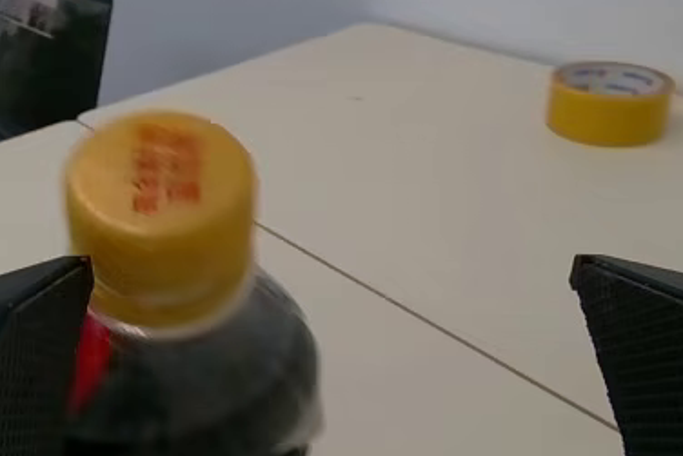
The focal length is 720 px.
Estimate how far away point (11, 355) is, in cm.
7.4
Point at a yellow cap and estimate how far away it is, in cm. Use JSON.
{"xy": [162, 184], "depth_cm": 10.5}
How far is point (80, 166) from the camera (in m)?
0.11
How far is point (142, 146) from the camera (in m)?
0.11
